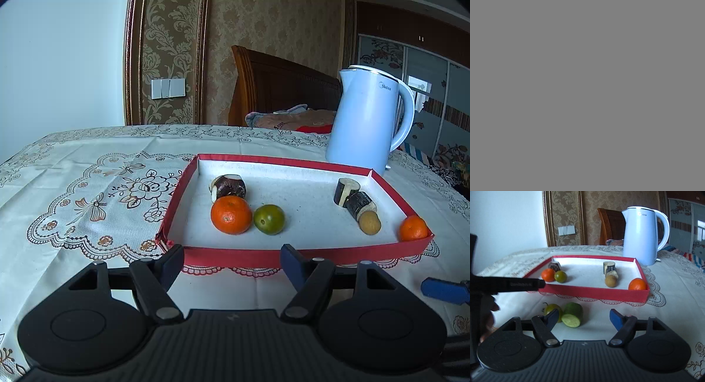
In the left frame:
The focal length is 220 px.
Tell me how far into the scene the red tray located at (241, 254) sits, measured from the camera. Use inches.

Roughly 6.9 in from the viewpoint.

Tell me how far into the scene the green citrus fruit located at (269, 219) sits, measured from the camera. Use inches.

Roughly 8.8 in from the viewpoint.

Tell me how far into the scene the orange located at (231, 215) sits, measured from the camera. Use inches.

Roughly 8.7 in from the viewpoint.

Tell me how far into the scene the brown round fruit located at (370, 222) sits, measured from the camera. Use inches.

Roughly 9.1 in from the viewpoint.

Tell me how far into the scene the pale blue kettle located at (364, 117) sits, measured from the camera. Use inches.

Roughly 14.4 in from the viewpoint.

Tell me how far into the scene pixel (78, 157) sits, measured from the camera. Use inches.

Roughly 15.6 in from the viewpoint.

